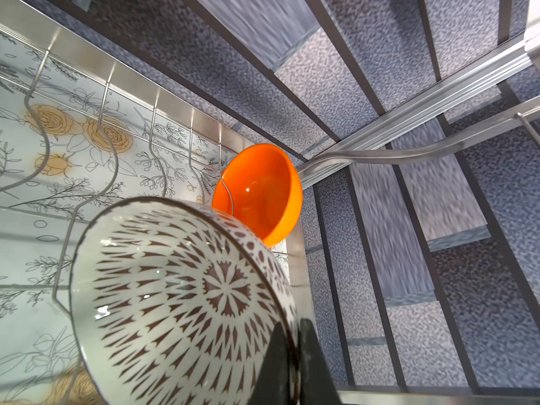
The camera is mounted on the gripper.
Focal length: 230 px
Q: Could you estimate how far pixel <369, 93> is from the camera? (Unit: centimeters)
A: Its depth is about 36.2 cm.
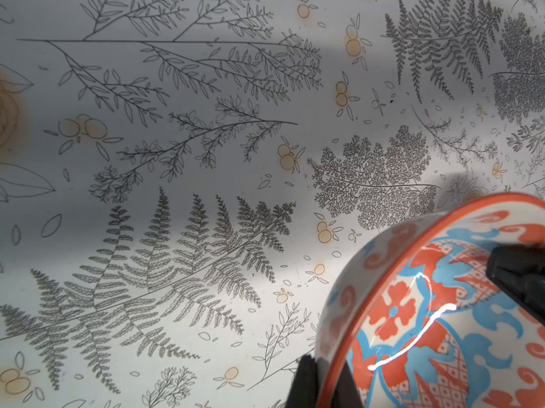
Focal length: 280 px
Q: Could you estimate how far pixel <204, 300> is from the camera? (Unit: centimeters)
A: Its depth is about 18.6 cm.
